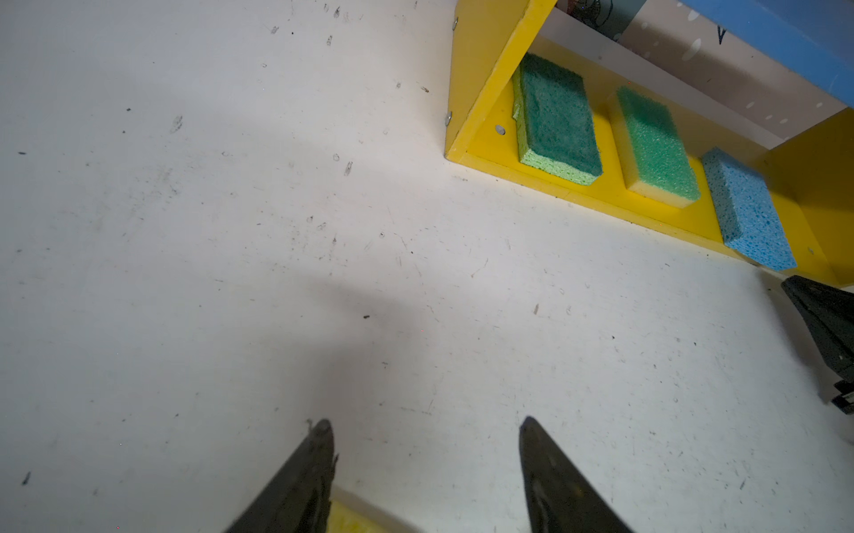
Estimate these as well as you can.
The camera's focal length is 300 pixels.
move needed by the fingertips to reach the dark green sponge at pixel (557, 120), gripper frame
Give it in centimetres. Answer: right 11.0, up 7.3, forward 20.9
